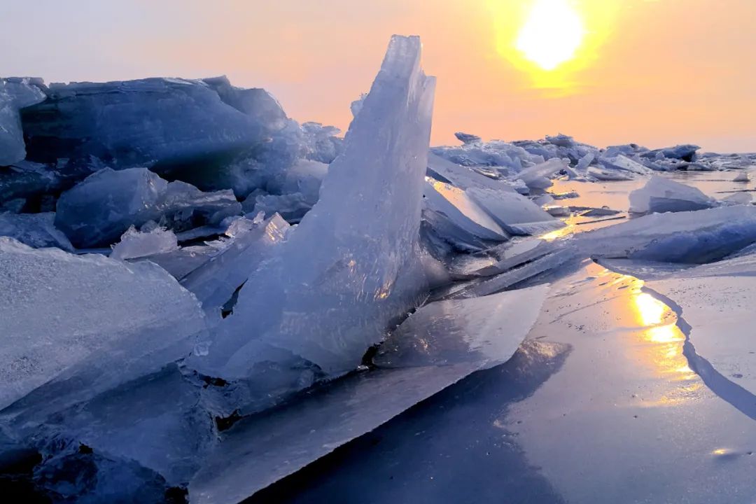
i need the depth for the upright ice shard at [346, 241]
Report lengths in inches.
71.4 inches.

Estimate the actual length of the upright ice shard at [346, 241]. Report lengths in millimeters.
950 millimeters.

